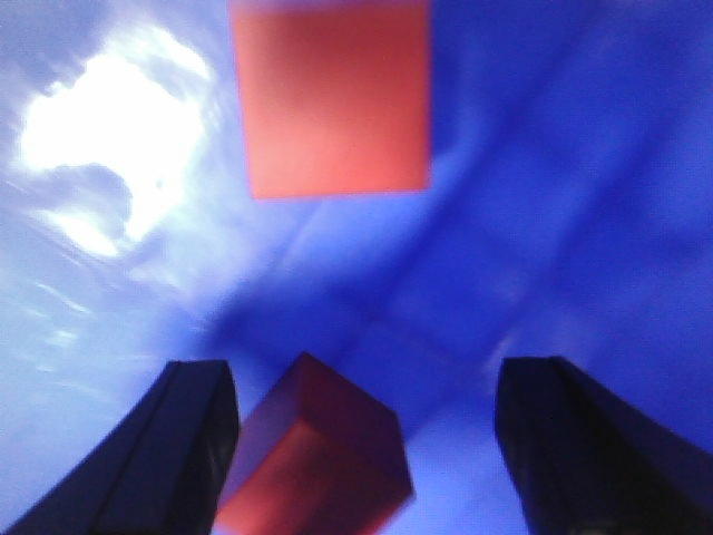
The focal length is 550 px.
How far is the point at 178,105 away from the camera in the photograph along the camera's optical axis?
156 millimetres

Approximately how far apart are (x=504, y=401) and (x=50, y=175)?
0.443 ft

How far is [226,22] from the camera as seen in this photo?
15.2 centimetres

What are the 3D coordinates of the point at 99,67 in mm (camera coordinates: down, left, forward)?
(-50, 70, 152)

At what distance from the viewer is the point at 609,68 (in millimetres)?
161

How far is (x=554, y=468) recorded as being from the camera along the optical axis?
82 millimetres

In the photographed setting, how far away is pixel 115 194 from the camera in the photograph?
0.525 feet

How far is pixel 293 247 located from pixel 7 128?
85mm

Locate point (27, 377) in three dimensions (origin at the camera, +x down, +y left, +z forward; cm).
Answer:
(3.9, 10.0, 16.8)

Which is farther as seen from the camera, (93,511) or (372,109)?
(372,109)

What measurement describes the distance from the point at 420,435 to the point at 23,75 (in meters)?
0.160

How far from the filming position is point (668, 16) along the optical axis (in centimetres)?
15.9

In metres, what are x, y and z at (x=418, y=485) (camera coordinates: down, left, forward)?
(0.080, -0.021, 0.188)

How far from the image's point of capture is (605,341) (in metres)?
0.182

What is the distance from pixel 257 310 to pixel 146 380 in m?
0.040

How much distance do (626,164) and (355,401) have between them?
11.0 centimetres

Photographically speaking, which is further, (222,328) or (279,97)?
(222,328)

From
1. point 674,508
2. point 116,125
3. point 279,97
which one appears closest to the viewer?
point 674,508

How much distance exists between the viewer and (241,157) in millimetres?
161

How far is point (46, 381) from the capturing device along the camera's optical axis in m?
0.168

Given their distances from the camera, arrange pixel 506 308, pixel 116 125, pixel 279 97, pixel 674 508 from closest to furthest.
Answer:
pixel 674 508 → pixel 279 97 → pixel 116 125 → pixel 506 308

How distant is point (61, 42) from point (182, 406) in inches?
4.34

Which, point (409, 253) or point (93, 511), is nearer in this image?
point (93, 511)
